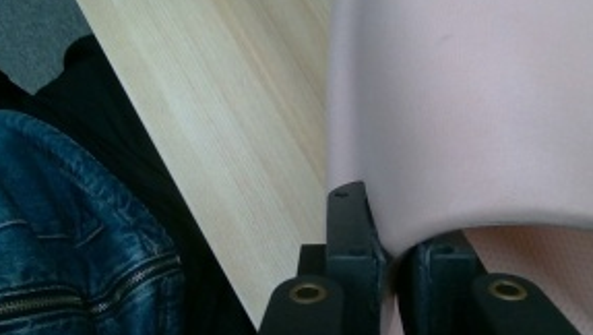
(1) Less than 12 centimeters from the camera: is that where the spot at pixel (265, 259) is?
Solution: No.
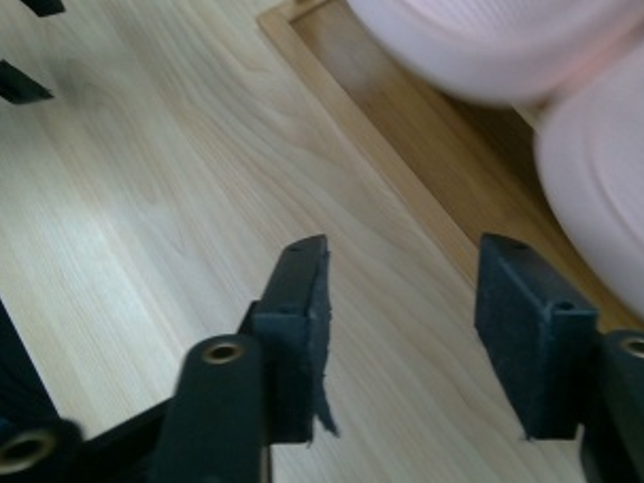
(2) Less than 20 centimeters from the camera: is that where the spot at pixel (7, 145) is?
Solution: No.
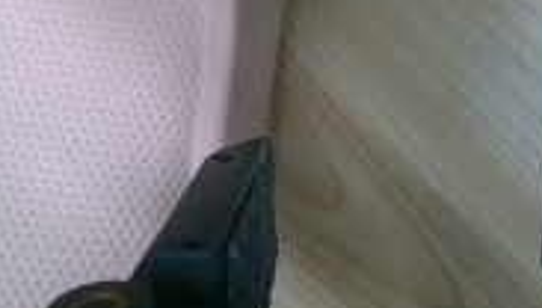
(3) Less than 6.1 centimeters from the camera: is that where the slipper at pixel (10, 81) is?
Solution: No.
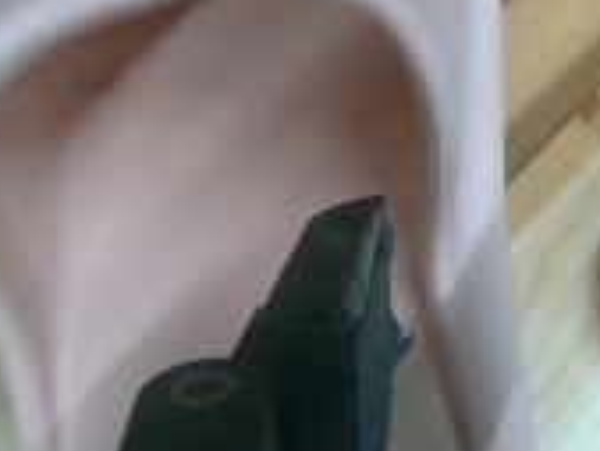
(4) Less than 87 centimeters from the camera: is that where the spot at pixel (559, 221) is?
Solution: Yes.
